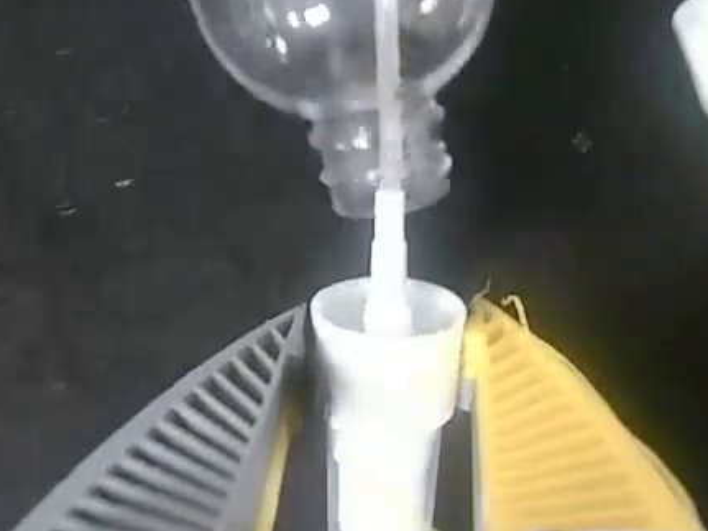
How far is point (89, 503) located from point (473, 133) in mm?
92

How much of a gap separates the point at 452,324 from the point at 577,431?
0.091 ft

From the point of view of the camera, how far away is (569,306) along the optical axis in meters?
0.155

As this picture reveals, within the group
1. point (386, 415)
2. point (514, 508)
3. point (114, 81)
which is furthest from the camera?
point (114, 81)

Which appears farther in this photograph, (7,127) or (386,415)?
(7,127)

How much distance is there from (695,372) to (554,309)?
34mm

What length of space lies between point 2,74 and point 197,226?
46 millimetres

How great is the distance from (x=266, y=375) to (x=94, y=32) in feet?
0.243

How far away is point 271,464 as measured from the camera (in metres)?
0.110

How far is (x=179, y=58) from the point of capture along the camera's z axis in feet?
0.464

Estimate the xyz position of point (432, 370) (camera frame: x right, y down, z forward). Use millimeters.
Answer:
(13, 17, 119)

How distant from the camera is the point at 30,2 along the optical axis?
14.0cm

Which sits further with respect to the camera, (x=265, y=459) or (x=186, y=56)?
(x=186, y=56)

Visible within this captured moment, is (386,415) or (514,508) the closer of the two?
(514,508)

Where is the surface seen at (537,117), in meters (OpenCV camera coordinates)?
(0.035, -0.028, 0.140)

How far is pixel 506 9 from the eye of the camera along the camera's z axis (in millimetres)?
134

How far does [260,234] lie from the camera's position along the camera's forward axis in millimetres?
154

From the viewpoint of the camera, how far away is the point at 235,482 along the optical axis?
3.79 inches

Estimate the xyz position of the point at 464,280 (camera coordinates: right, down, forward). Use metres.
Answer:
(0.023, 0.003, 0.154)

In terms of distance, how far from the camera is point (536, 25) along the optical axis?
0.134 m

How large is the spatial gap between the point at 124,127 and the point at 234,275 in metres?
0.037

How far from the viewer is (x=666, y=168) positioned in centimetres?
14.1

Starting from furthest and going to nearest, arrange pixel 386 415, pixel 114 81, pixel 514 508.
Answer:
pixel 114 81
pixel 386 415
pixel 514 508
